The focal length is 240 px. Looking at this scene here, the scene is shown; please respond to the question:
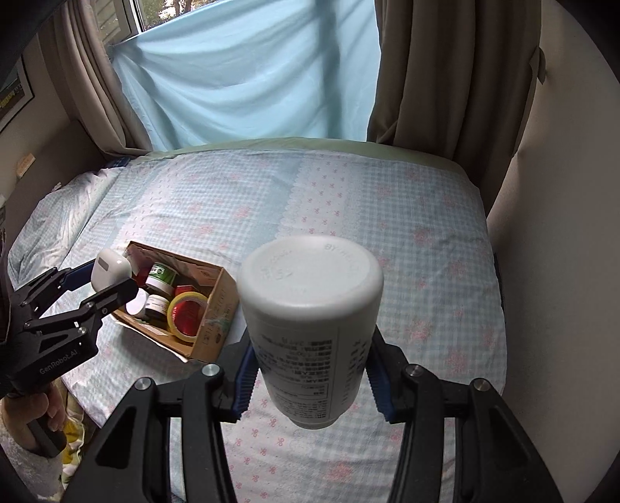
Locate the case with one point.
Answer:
[109,268]

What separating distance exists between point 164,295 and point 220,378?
0.490 meters

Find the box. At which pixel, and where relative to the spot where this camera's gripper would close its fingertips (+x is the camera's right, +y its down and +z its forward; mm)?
(211, 310), offset (-167, 40, 242)

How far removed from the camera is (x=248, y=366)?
3.38 inches

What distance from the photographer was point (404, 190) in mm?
553

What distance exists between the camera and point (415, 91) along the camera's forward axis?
475 millimetres

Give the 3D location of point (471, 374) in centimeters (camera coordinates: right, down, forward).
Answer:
(29.3, 20.0, 32.4)

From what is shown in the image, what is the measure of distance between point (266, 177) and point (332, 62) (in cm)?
52.1

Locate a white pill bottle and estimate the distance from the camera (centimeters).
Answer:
[312,310], 6.8 centimeters

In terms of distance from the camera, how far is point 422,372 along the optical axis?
0.073 m

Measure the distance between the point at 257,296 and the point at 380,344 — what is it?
5.6cm

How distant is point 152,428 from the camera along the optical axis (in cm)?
4.8

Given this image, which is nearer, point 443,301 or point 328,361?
point 328,361

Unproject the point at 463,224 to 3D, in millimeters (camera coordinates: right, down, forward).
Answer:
(375, -99, 489)

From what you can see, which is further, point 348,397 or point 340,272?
point 348,397

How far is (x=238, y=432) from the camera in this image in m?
0.328

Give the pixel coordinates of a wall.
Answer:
(550, 232)

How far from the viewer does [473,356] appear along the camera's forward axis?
0.340 m

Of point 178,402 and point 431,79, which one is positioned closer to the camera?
point 178,402

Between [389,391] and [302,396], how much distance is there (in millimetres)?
39

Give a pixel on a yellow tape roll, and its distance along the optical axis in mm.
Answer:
(188, 310), 428 mm

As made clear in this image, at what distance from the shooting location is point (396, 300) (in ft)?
1.384
